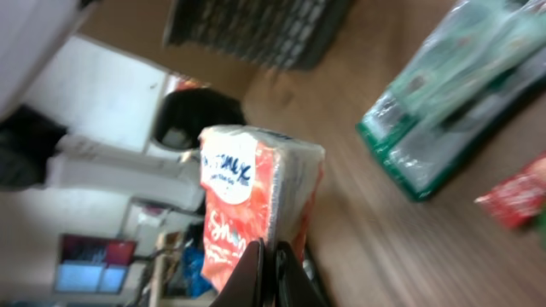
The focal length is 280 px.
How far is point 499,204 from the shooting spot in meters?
0.215

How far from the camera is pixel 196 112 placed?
5.110ft

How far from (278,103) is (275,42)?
0.608 ft

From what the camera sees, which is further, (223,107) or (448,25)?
(223,107)

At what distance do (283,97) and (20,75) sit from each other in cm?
47.7

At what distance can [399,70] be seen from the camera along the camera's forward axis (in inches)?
13.94

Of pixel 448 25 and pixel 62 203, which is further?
pixel 62 203

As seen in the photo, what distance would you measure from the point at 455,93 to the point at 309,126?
0.287 m

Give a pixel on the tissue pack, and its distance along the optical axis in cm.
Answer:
(252, 200), 9.8 cm

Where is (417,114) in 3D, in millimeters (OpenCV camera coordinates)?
(153, -40, 285)

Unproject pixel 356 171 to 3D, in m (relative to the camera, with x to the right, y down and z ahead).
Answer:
(0.118, 0.026, 0.380)

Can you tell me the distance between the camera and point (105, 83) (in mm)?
2322

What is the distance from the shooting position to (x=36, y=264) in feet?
9.902

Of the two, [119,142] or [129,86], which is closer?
[129,86]

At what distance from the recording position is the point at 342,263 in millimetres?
359

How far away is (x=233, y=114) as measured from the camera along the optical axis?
1608 millimetres

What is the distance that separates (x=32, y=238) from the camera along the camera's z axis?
2.866 metres

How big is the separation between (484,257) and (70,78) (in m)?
2.806
